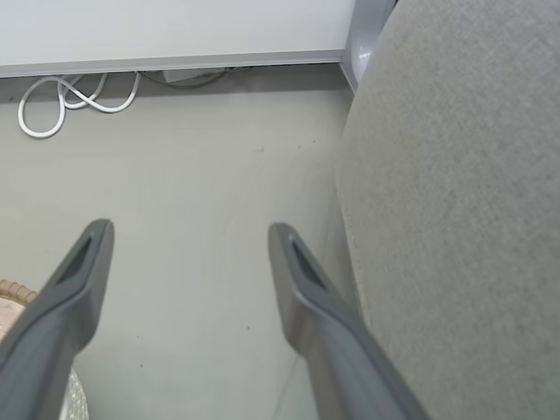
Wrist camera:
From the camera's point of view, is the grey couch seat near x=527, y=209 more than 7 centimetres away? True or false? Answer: true
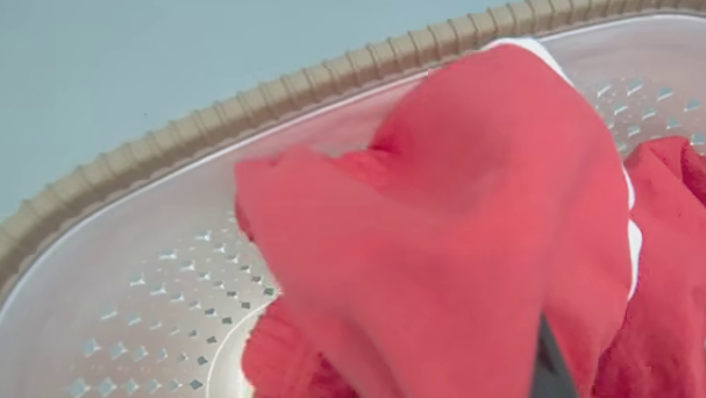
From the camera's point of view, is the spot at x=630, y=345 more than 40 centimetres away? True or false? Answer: false
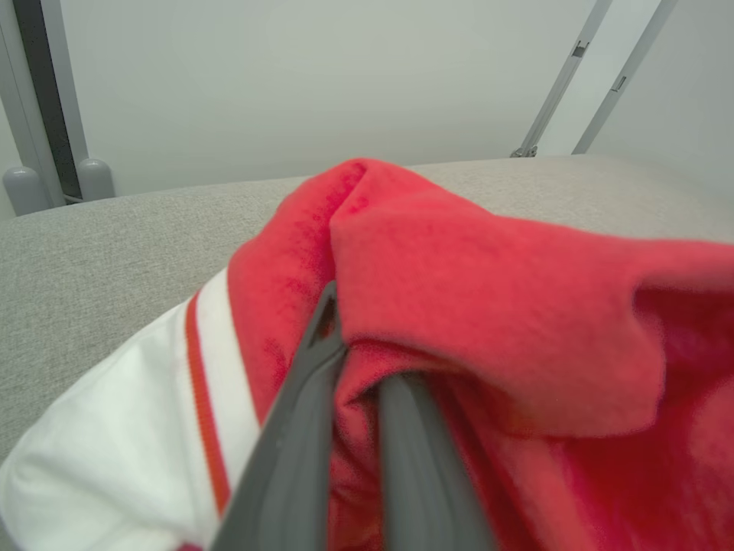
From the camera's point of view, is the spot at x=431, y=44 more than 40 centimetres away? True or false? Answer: true
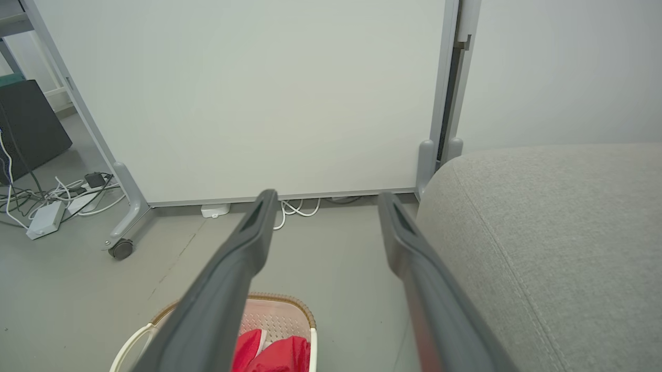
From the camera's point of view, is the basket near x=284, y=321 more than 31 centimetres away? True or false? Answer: true
